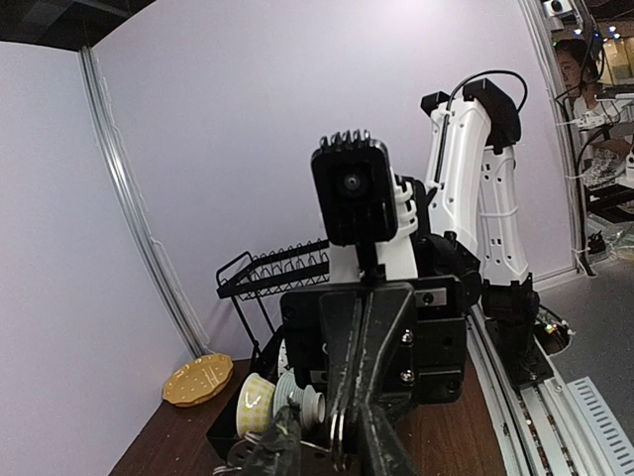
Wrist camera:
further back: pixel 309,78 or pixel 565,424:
pixel 309,78
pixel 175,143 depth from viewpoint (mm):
710
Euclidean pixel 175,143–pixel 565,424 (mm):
913
